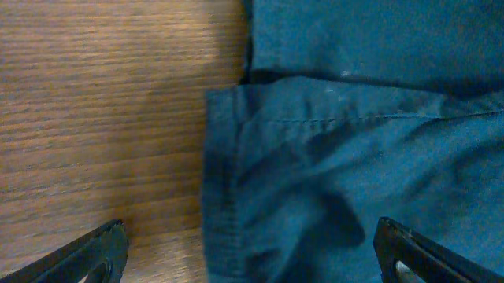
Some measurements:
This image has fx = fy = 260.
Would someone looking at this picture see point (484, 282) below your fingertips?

yes

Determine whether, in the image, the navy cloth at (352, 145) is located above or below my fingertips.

above

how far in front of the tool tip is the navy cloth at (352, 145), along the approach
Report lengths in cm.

3.9 cm

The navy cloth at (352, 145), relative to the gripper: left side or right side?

right

